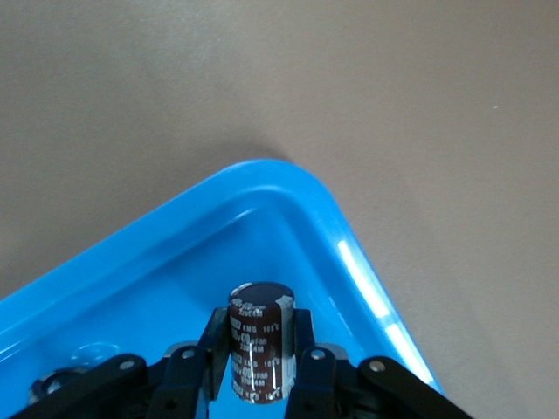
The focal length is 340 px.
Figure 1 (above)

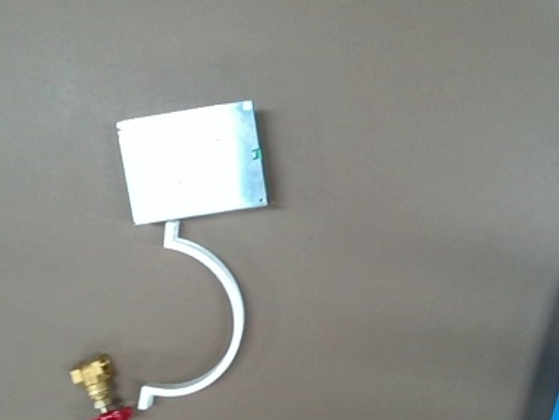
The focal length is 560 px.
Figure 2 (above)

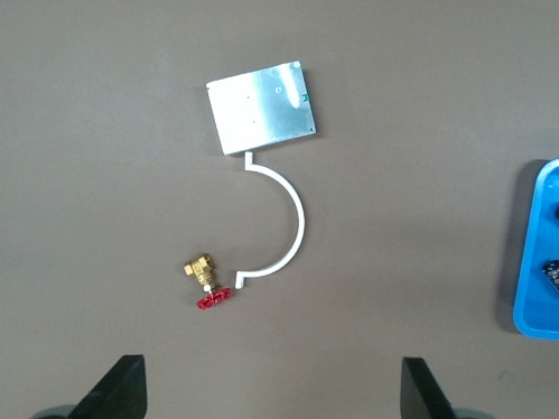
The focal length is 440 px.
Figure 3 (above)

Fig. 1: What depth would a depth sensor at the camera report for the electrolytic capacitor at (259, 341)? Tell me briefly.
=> The camera is 0.139 meters from the electrolytic capacitor at (259, 341).
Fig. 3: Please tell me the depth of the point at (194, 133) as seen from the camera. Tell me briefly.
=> 0.636 meters or so.
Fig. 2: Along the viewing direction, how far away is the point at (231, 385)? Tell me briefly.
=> Close to 0.580 meters.
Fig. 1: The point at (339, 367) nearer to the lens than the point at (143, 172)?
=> Yes.
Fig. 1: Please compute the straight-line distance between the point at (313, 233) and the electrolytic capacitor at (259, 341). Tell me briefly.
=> 0.052 meters
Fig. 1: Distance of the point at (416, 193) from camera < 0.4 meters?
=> Yes.
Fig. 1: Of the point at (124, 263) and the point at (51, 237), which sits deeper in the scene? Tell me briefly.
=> The point at (51, 237) is further.
